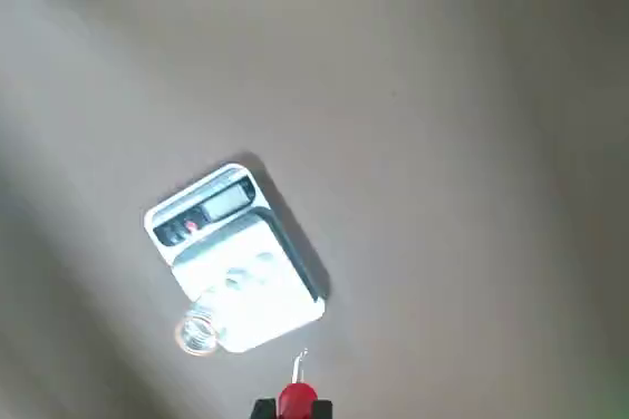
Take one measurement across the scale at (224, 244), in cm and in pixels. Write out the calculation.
Real size ~ 20.5 cm
Edge pixels: (188, 187), (264, 342)
Size in the image = sqrt((264 - 188)**2 + (342 - 187)**2) = 173 px
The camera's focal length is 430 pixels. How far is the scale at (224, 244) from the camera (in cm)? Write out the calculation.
Depth = focal length * real size / size in the image = 430 * 20.5 / 173 = 51.0 cm
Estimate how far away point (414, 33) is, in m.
0.42
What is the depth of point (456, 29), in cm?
41.7
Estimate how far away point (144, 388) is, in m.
0.61
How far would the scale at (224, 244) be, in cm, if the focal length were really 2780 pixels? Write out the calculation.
Depth = focal length * real size / size in the image = 2780 * 20.5 / 173 = 329.4 cm
